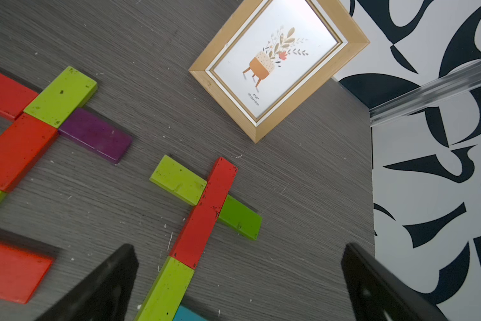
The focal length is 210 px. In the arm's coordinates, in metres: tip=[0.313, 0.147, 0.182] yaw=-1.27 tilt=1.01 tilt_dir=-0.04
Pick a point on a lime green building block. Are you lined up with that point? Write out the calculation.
Lime green building block: pixel (162, 300)
Where the gripper would land if lowered straight down: (170, 248)
Error right in the picture ≈ -0.001 m
Error up in the picture ≈ -0.041 m
Picture right, in the arm's axes = (cos(yaw), sin(yaw)) = (cos(-1.27), sin(-1.27)) = (0.296, -0.955)
Picture up, in the arm's axes = (-sin(yaw), cos(yaw)) = (0.955, 0.296)
Move = error right · picture right + error up · picture up = -0.001 · (0.296, -0.955) + (-0.041) · (0.955, 0.296) = (-0.039, -0.011) m
Target = tip + move = (0.313, 0.147) + (-0.039, -0.011) = (0.274, 0.136) m
Length of the move = √((-0.039)² + (-0.011)²) = 0.041 m
Lined up (within 0.02 m)? 0.041 ≥ 0.02, so no
